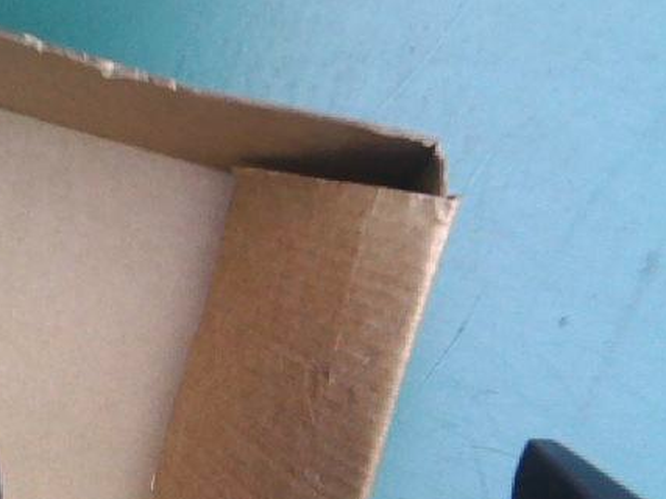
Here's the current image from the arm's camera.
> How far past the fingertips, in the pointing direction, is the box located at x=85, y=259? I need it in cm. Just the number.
17.9
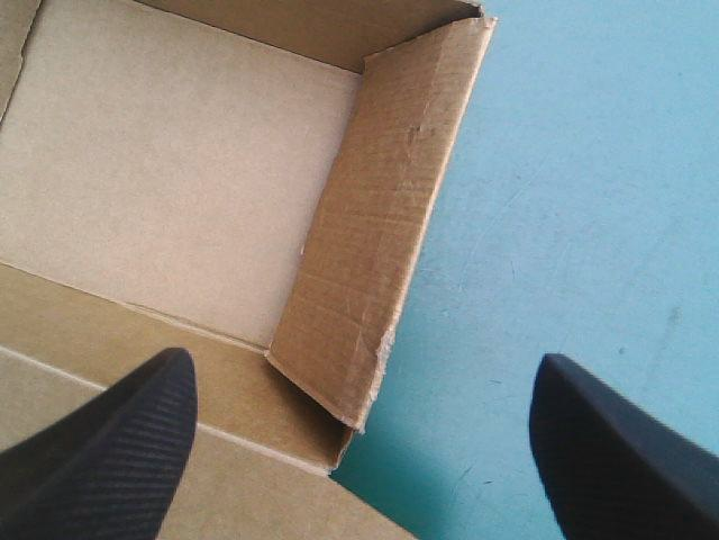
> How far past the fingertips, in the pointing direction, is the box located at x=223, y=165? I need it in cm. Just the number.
22.3
